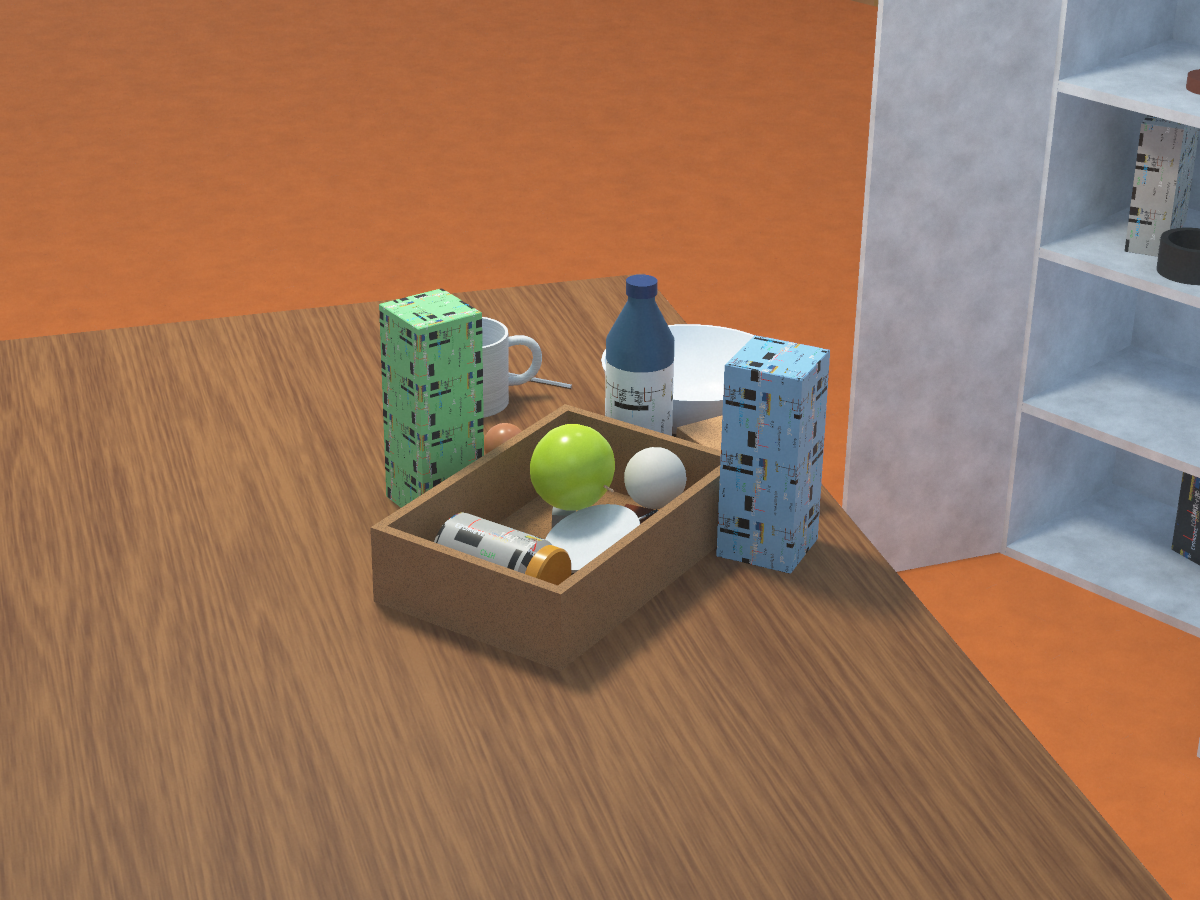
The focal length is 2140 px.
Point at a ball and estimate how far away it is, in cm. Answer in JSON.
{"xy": [654, 477], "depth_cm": 193.4}
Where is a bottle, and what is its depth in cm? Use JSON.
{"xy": [640, 361], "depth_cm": 203.6}
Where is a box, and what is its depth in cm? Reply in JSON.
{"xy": [772, 452], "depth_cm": 189.8}
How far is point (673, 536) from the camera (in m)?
1.906
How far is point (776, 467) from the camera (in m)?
1.903
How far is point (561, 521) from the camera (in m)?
1.959
